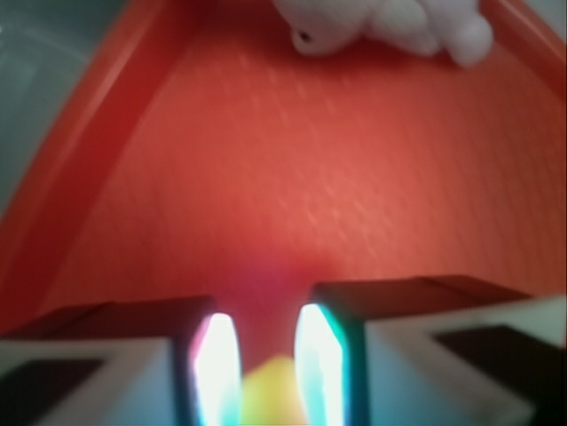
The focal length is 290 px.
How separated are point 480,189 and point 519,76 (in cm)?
5.1

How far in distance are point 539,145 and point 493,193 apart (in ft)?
0.10

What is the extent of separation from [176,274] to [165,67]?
0.07 metres

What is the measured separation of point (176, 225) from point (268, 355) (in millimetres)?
55

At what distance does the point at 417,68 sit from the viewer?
0.10m

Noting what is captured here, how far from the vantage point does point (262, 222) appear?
10.1 centimetres

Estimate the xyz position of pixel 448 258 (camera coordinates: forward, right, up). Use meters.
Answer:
(0.103, 0.065, -0.015)

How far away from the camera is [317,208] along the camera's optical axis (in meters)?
0.10

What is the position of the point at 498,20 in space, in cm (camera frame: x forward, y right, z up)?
(10.0, 8.8, 7.6)

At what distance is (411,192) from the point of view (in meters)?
0.10

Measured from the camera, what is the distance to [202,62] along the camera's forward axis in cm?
10.1

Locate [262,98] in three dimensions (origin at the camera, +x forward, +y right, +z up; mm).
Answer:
(102, -3, 42)

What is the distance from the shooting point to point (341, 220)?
102 millimetres

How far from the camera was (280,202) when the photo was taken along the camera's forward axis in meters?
0.10

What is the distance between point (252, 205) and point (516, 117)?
0.11 meters

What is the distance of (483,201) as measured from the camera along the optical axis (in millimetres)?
104

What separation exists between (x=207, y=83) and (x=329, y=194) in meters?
0.06

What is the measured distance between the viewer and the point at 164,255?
100 mm
